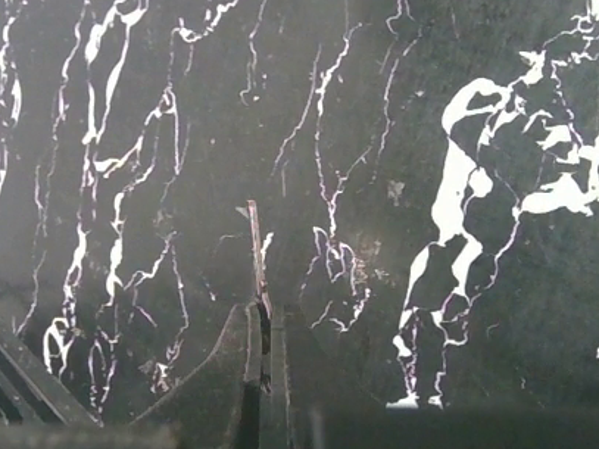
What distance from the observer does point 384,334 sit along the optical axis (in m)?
0.217

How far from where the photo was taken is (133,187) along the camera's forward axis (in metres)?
0.308

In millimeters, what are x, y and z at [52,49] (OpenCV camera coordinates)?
(-141, -99, 358)

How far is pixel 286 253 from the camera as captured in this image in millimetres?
244

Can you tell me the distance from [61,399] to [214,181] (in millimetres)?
173

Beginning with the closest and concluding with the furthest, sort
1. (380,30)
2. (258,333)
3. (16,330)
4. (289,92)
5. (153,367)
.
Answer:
(258,333)
(380,30)
(289,92)
(153,367)
(16,330)

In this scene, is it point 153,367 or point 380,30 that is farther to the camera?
point 153,367

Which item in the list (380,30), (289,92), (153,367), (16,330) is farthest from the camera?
(16,330)

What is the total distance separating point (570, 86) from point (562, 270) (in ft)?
0.167

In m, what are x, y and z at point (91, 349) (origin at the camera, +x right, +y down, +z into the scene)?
(-0.110, 0.066, 0.333)

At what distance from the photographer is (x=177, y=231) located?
0.287 meters

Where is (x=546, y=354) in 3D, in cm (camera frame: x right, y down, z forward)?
(7.0, 3.7, 18.2)

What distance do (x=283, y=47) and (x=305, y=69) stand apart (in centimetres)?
1.5

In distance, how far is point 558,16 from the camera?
0.592ft

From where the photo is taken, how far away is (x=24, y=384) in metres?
0.379

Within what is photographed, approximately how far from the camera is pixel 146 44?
302mm

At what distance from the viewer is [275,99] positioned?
24.8 cm

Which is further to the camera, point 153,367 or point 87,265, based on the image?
point 87,265

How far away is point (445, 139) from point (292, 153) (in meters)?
0.063

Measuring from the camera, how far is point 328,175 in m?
0.232

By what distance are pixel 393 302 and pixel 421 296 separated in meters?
0.011

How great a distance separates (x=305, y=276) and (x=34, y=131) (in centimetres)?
21.9

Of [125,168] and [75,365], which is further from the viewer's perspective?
[75,365]
